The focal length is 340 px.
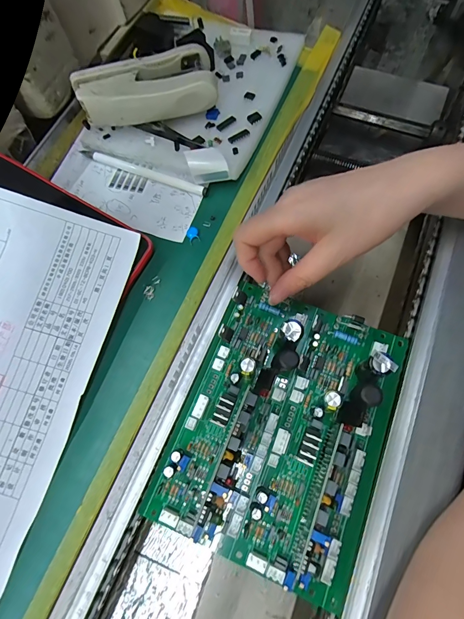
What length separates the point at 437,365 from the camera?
0.771 ft

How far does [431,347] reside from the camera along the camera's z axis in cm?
24.2

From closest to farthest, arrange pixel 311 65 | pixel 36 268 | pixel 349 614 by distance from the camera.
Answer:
pixel 349 614 < pixel 36 268 < pixel 311 65

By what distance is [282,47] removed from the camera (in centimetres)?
33.0

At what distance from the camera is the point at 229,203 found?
28.6 cm

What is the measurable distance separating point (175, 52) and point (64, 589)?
1.302ft

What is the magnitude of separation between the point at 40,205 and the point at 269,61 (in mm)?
252

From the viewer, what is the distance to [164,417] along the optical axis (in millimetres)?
236

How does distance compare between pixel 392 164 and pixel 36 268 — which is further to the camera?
pixel 36 268

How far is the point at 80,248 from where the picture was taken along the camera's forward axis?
255mm

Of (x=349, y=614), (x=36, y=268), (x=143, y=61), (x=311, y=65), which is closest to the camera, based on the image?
(x=349, y=614)

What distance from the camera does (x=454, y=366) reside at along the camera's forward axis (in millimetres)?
234

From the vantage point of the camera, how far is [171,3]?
14.02 inches

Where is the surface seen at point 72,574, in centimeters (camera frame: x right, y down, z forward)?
(-9.5, 15.8, 20.3)

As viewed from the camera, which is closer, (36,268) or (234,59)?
(36,268)

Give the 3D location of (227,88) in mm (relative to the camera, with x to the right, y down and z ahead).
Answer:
(-5, -211, 325)

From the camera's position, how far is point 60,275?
0.823ft

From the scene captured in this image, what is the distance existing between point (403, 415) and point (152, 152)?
0.957 ft

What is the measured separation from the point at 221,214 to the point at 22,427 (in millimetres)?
214

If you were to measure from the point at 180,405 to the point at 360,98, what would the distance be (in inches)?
19.71

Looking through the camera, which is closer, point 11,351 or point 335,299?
point 11,351

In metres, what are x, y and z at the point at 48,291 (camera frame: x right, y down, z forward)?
(-0.134, -0.013, 0.248)

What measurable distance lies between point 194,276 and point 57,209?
112 millimetres
